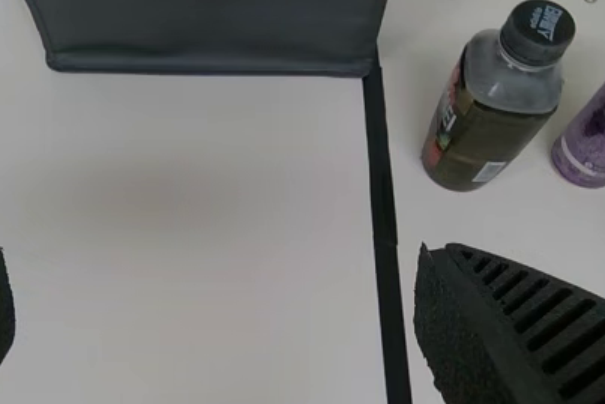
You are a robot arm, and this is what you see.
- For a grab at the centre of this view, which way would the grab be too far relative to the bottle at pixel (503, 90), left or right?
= left
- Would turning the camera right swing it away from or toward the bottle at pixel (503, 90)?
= toward
